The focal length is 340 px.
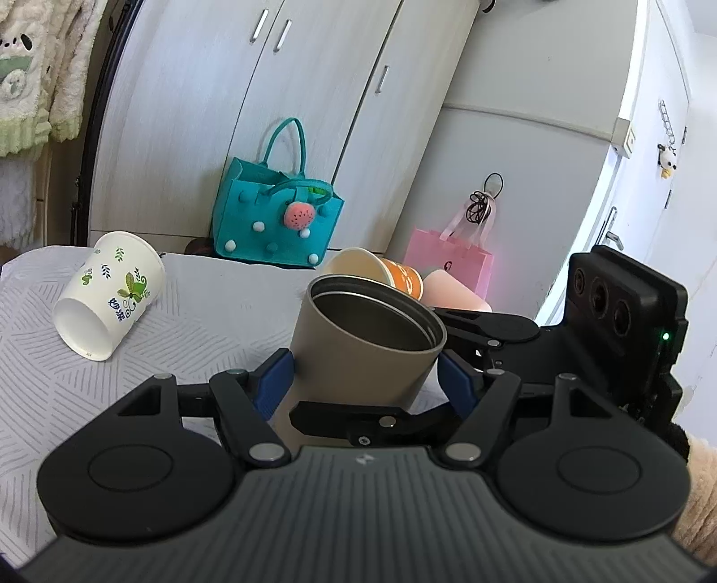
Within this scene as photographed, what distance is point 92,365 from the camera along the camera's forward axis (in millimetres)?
161

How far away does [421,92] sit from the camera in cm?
102.4

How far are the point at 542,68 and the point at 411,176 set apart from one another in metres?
0.631

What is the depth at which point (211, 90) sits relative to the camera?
2.168ft

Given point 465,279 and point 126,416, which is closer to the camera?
point 126,416

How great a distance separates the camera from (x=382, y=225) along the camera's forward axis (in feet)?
4.049

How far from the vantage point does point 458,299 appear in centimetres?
41.8

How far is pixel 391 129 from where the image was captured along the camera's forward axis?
1.032 metres

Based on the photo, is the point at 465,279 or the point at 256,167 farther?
the point at 465,279

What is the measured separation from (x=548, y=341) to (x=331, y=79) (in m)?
0.903

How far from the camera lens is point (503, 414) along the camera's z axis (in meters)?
0.073

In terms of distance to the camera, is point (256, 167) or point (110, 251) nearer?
point (110, 251)

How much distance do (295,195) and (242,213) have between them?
0.129m

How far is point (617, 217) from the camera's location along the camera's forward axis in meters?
0.812

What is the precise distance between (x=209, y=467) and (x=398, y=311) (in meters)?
0.155

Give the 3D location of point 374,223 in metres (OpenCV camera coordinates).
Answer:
(0.044, -0.190, 1.200)

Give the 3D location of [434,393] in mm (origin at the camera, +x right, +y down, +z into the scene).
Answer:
(64, 104, 281)

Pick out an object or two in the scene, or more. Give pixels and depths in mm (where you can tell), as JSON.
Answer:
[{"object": "white paper cup", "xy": [110, 293], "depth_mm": 165}, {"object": "pink paper bag", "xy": [453, 264]}, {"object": "teal felt bag", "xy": [274, 210], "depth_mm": 730}, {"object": "tan metal cup", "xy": [365, 345], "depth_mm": 133}]
